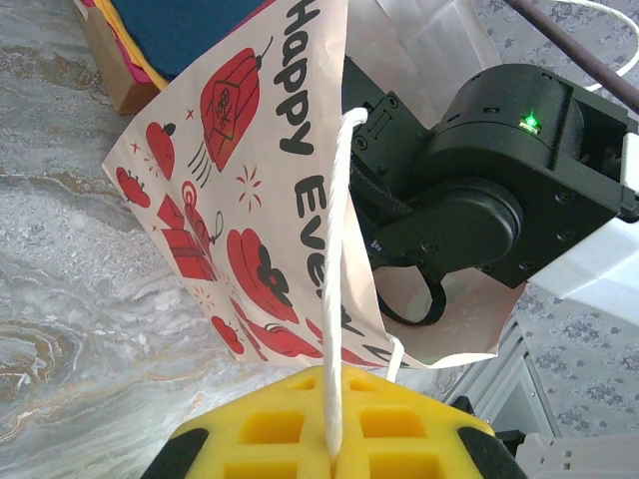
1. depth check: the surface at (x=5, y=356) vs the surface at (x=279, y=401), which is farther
the surface at (x=5, y=356)
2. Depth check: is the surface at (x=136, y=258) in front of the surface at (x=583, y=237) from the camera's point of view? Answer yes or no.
no
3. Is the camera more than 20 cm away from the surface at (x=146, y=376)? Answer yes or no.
yes
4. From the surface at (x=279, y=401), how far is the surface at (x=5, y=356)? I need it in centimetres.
28.5 cm
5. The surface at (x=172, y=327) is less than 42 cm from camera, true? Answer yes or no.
yes
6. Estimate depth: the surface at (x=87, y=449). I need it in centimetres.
27.9 cm
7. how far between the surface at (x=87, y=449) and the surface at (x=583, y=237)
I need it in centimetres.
33.5 cm
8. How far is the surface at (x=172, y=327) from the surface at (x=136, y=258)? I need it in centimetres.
6.5 cm
